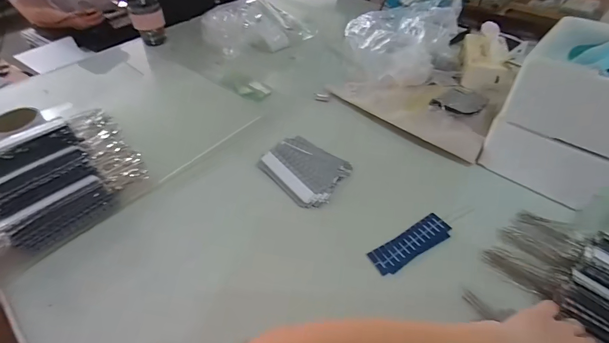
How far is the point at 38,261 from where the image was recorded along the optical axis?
18.45 inches

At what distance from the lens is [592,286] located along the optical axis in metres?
0.391

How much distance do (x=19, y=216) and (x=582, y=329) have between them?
2.281 feet

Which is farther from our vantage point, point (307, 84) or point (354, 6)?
point (354, 6)

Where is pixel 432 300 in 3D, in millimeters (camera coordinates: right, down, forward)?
(197, 197, 513)

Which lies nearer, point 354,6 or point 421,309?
point 421,309

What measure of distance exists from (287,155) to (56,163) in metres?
0.374

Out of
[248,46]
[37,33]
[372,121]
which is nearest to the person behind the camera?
[372,121]

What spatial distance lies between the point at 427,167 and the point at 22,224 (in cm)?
62.8

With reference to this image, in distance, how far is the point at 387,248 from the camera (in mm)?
482

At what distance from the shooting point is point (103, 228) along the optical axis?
1.681 ft

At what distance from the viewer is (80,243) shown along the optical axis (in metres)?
0.492

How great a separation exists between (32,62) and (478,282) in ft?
4.723

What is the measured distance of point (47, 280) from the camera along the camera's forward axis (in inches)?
17.83

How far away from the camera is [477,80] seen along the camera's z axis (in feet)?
2.416

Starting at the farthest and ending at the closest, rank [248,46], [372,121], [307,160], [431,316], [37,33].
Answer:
[37,33] > [248,46] > [372,121] > [307,160] > [431,316]

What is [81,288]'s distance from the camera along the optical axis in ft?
1.490

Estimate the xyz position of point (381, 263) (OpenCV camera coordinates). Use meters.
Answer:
(0.108, 0.127, 0.464)

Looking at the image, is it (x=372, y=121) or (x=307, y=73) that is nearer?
(x=372, y=121)

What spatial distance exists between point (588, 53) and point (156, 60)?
99.7cm

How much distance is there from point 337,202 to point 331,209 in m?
0.018

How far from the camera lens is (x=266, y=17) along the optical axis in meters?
0.911

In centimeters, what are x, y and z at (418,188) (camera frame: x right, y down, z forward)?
(20.2, 3.0, 59.3)
